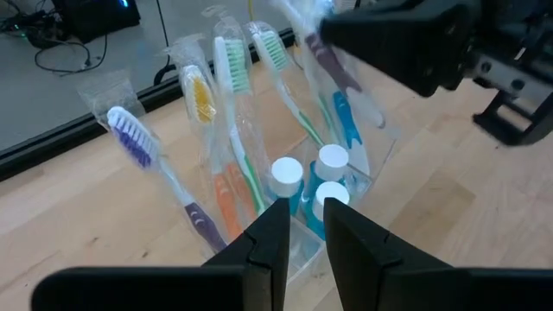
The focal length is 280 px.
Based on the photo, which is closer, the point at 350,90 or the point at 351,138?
the point at 350,90

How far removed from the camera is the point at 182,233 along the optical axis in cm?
26.3

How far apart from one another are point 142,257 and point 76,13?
2.235m

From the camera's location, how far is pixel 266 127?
35.5 centimetres

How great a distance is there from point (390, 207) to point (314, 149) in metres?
0.106

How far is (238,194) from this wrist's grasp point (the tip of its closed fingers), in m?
0.088

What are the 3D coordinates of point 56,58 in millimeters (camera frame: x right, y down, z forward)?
(-1453, -655, 1811)

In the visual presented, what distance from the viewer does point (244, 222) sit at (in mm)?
198

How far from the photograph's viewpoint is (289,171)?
0.200 m

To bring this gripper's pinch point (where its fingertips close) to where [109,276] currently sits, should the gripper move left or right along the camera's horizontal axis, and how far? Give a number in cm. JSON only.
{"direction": "left", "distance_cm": 3.2}

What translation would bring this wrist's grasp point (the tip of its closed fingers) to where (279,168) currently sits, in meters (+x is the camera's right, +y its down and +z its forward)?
(-0.010, -0.012, 0.091)

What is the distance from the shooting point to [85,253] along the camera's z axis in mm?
248

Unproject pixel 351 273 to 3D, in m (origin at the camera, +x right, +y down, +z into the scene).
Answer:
(0.020, 0.031, 0.076)

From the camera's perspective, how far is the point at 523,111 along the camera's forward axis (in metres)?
0.155

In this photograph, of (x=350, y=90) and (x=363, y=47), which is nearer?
(x=363, y=47)

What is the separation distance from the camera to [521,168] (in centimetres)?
33.4

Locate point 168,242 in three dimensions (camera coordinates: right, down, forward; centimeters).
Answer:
(-10.2, 7.8, 25.8)

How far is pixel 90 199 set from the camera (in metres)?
0.281

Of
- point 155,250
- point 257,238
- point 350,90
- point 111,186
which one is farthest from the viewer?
point 111,186

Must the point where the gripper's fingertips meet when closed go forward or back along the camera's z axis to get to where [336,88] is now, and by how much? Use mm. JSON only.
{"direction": "forward", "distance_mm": 91}

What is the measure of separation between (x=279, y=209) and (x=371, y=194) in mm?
231

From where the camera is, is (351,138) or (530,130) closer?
(530,130)

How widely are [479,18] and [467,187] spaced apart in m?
0.211

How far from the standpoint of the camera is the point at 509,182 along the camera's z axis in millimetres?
320

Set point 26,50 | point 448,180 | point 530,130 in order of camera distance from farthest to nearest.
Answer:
1. point 26,50
2. point 448,180
3. point 530,130

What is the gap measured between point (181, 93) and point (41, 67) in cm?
200.2

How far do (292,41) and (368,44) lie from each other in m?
0.322
